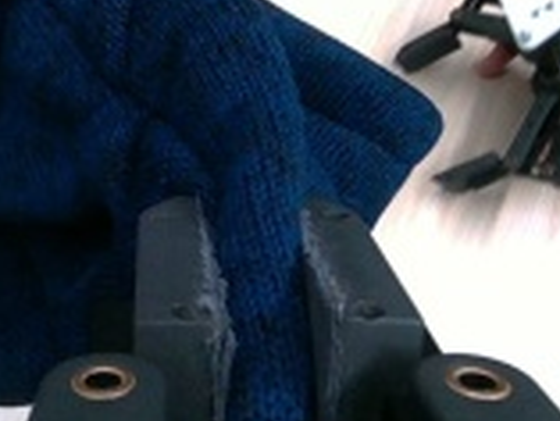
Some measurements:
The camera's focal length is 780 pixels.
- Compare the depth of the spot at <319, 80> and the blue knit garment at <80, 119>; which is closer to the camera?
= blue knit garment at <80, 119>
- From the camera, how far is the spot at <176, 133> (centimetres)? Digits only.
= 12.6
- The spot at <333, 397> is how far from the camera (centimetres)? Digits only.
= 8.4
- What distance separates the spot at <319, 80> from the blue knit garment at <80, 119> (centimetres)? Digits only.
= 5.3
- depth from camera for the spot at <504, 408>
Use centimetres. Digits only.
= 7.2
- In three-dimensional space, how far apart are the spot at <369, 305> and the spot at <176, 133> (centimetres)? Digits only.
= 5.4
